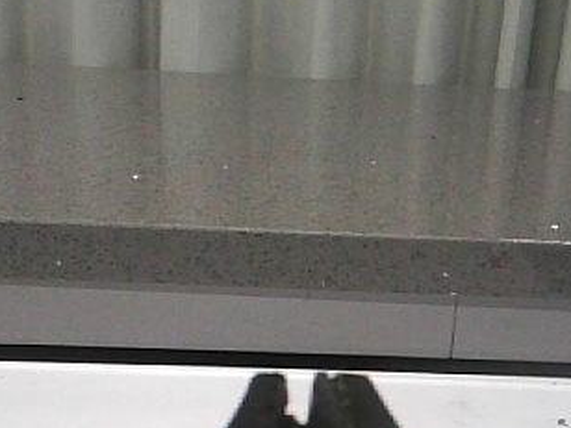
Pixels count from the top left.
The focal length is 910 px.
Let me know the depth of the point at (399, 373).
approximately 0.600 m
Let me know the depth of the point at (247, 412).
approximately 0.109 m
Let me know the depth of the point at (236, 52).
approximately 1.043 m
Let me know the depth of the point at (570, 232).
approximately 0.591 m
